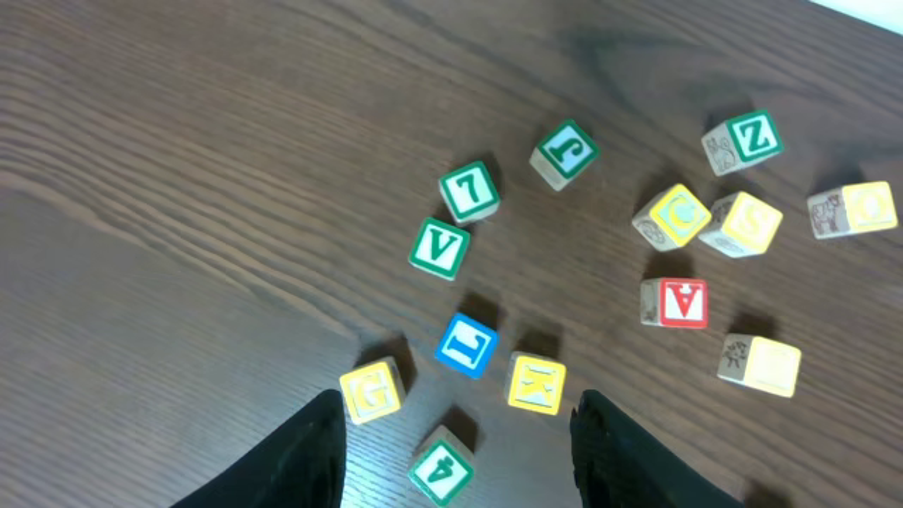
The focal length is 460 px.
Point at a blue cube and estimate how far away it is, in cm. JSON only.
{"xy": [466, 350], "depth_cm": 27.3}
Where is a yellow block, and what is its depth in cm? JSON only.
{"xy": [371, 387], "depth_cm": 27.1}
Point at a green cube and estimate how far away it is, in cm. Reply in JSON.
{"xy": [443, 240], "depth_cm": 28.1}
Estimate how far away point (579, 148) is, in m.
0.288
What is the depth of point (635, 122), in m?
0.320
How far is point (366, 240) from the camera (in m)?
0.312
